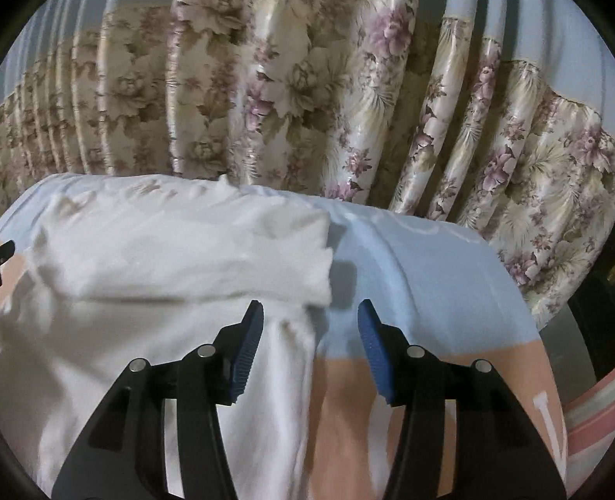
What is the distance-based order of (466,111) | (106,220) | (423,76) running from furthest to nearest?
(423,76)
(466,111)
(106,220)

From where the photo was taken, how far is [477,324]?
211 mm

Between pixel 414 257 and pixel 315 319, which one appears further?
pixel 414 257

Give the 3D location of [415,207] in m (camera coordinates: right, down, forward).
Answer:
(0.243, -0.094, 0.496)

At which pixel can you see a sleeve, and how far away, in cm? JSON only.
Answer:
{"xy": [214, 265], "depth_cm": 20.6}

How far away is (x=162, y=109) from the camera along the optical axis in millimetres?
484

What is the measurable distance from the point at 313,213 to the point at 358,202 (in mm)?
259

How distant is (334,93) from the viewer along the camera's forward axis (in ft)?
1.423

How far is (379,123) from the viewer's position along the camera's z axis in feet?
1.268

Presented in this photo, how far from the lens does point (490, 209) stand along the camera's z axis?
435mm

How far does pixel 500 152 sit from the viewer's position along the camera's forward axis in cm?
36.3

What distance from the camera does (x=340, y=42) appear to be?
1.157ft

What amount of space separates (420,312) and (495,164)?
0.423 meters

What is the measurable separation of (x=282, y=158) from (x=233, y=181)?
0.189 m

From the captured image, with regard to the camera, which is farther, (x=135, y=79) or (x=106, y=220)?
(x=135, y=79)

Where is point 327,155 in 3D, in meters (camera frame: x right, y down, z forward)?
(0.045, -0.216, 0.522)

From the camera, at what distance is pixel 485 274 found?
27.8cm

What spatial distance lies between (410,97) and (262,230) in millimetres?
480
